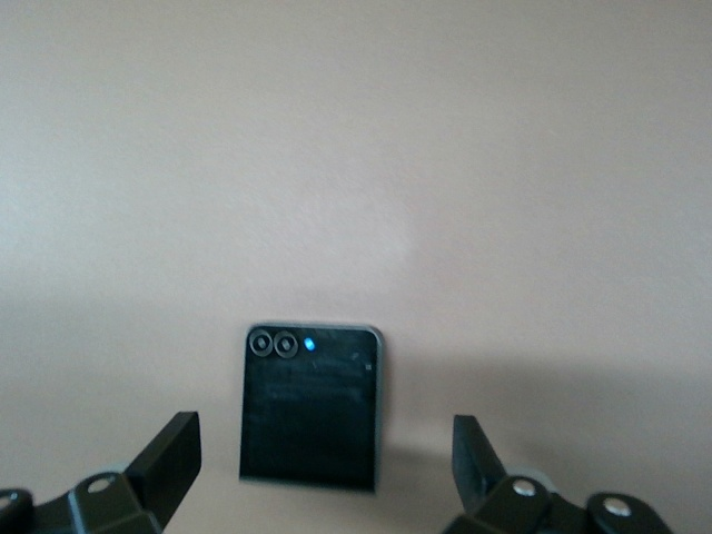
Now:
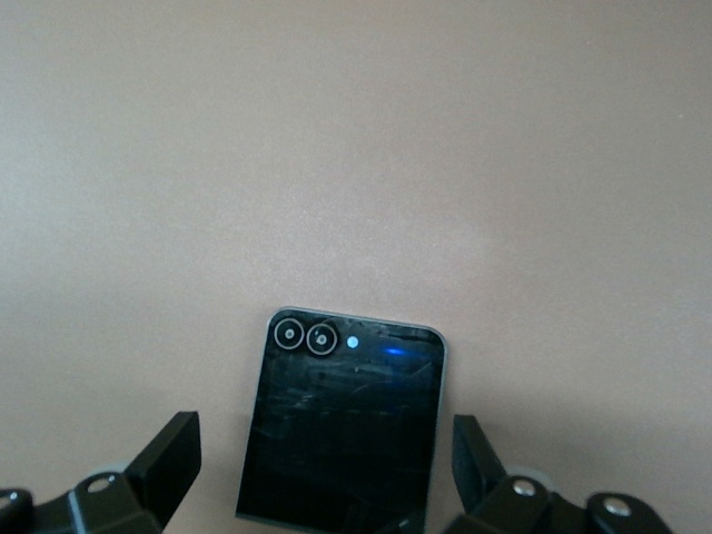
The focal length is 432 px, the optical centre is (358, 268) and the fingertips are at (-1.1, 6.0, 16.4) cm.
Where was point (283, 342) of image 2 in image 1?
[258, 350]
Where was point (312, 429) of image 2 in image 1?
[287, 413]
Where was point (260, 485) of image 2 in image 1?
[255, 457]
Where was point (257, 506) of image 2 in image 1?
[252, 469]
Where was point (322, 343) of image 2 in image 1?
[287, 349]
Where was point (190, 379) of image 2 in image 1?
[188, 377]
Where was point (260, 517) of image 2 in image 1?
[256, 477]
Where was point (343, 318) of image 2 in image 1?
[301, 328]
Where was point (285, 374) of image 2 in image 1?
[262, 374]
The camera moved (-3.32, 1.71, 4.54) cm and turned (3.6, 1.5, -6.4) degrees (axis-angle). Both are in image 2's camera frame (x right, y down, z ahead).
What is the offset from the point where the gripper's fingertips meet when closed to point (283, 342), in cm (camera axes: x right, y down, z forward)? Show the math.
In image 1: (258, 350)
Lens distortion: small
Without the rotation = (258, 350) rotated by (-3.6, -1.5, 6.4) degrees = (234, 366)
Disparity in x = 234 − 283 = -49 px
Pixels from centre = 234 − 358 = -124 px
Depth = (focal length × move right − pixels from centre × move ahead) ÷ disparity = (432 × (-3.32) − (-124) × 4.54) ÷ (-49) = (-1434.24 − (-562.96)) ÷ (-49) = -871.28 ÷ (-49) = 17.8 cm
Right of the camera = (x − centre x) × depth ÷ focal length = (283 − 358) × 17.8 ÷ 432 = -3.1 cm
Down from the camera = (y − centre y) × depth ÷ focal length = (342 − 268) × 17.8 ÷ 432 = 3.0 cm
From the fingertips = (right, down, depth) − fingertips = (-3.1, 3.0, 17.8) − (-1.1, 6.0, 16.4) = (-2.0, -3.0, 1.4) cm
Is that point where the fingertips would close? no
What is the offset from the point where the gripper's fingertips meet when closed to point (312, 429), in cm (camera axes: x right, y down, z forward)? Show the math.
In image 1: (287, 413)
Lens distortion: small
Without the rotation = (287, 413) rotated by (-3.6, -1.5, 6.4) degrees = (256, 435)
Disparity in x = 256 − 312 = -56 px
Pixels from centre = 256 − 358 = -102 px
Depth = (focal length × move right − pixels from centre × move ahead) ÷ disparity = (432 × (-3.32) − (-102) × 4.54) ÷ (-56) = (-1434.24 − (-463.08)) ÷ (-56) = -971.16 ÷ (-56) = 17.3 cm
Right of the camera = (x − centre x) × depth ÷ focal length = (312 − 358) × 17.3 ÷ 432 = -1.8 cm
Down from the camera = (y − centre y) × depth ÷ focal length = (429 − 268) × 17.3 ÷ 432 = 6.4 cm
From the fingertips = (right, down, depth) − fingertips = (-1.8, 6.4, 17.3) − (-1.1, 6.0, 16.4) = (-0.7, 0.4, 0.9) cm
Is that point where the fingertips would close? maybe
